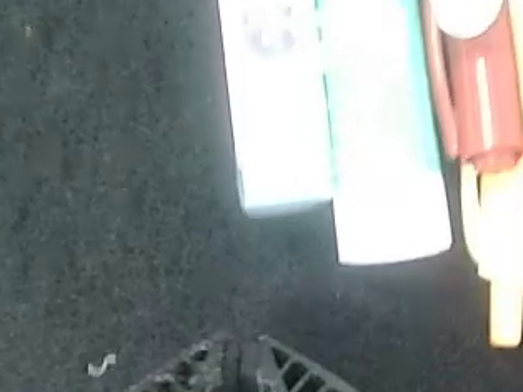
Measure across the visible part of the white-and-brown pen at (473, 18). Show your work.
Physical size ≈ 1.5 cm
Opposite edges: (425, 24), (510, 14)
Size in pixels = √((510 − 425)² + (24 − 14)²) = 86 px
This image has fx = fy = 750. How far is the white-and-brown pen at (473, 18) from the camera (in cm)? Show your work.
Distance from the camera = focal length × physical size ÷ size in pixels = 750 × 1.5 ÷ 86 = 13.1 cm
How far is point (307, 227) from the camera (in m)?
0.146
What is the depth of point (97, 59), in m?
0.145
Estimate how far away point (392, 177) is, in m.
0.136
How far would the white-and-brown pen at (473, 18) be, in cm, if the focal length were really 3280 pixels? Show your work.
Distance from the camera = focal length × physical size ÷ size in pixels = 3280 × 1.5 ÷ 86 = 57.2 cm
